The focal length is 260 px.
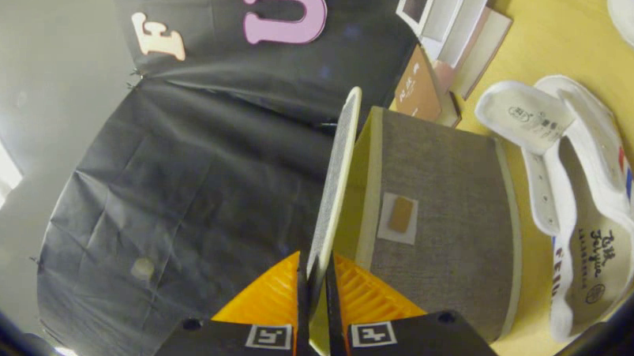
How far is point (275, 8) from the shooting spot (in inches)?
26.67

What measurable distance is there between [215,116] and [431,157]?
3.466 feet

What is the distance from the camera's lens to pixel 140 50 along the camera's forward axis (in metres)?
0.965

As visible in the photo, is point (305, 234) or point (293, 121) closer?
point (305, 234)

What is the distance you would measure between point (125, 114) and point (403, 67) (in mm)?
1325

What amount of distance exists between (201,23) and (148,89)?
596 mm

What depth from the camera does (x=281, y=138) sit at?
1.038 m

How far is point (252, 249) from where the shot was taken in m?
0.838

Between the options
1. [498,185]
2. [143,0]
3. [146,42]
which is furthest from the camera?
[146,42]

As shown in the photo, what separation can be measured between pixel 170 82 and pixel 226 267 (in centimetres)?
110.5

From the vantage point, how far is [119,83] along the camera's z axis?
1162mm

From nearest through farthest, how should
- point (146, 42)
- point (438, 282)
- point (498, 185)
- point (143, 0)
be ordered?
point (438, 282), point (498, 185), point (143, 0), point (146, 42)

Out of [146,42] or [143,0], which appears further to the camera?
[146,42]

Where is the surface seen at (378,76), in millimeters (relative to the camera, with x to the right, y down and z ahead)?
(225, -418, 850)

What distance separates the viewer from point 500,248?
17.7 centimetres

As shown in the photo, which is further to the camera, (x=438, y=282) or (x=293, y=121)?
(x=293, y=121)

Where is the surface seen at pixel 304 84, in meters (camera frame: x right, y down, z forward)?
(-0.051, -0.429, 0.972)

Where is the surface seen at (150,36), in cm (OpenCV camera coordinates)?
(-80.9, -74.9, 86.7)

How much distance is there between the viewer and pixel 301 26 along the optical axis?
73.3 centimetres

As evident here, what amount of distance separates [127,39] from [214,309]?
1.496 meters

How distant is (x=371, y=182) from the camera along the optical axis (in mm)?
194

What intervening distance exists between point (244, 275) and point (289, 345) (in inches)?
32.82

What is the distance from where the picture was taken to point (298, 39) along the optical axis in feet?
2.584
